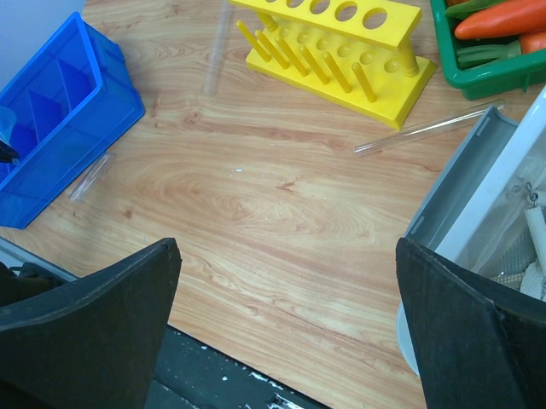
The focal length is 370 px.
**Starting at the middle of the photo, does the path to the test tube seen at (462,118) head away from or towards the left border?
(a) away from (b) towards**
a

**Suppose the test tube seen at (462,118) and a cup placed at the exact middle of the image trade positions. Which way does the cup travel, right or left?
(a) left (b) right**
b

